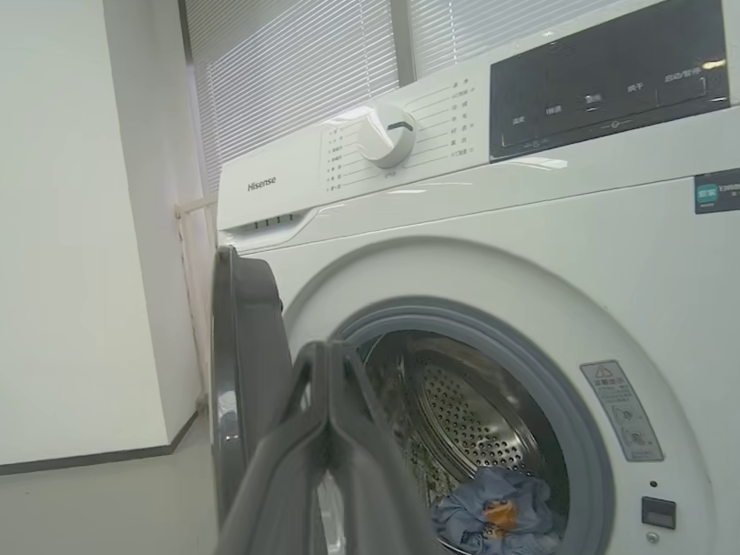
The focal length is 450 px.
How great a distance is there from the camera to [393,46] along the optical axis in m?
1.202

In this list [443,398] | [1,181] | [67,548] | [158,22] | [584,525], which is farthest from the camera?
[158,22]

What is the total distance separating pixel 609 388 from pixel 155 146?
1597 millimetres

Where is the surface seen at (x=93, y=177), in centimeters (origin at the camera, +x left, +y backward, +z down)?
(89.0, -132.4, -32.3)

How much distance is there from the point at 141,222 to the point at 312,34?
2.667ft

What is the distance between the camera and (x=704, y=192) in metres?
0.295

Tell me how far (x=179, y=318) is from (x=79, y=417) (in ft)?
1.587

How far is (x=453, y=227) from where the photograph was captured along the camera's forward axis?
38.3 cm

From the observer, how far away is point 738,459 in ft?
0.954

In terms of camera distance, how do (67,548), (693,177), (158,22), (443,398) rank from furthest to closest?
(158,22) → (67,548) → (443,398) → (693,177)

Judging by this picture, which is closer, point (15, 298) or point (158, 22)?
point (15, 298)

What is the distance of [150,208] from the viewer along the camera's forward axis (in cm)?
145.3

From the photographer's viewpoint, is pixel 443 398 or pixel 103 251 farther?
pixel 103 251

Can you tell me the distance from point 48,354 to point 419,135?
155.0 centimetres

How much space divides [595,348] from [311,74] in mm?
1258

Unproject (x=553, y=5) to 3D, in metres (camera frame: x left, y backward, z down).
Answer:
(-0.395, -1.005, -0.591)

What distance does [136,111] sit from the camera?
4.573ft

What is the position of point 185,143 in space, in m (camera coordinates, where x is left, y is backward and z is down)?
(0.745, -1.710, -0.543)

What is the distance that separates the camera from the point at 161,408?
1.489 m

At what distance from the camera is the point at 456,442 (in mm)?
725

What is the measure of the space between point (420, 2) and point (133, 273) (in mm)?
1175

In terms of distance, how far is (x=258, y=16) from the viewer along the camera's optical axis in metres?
1.420
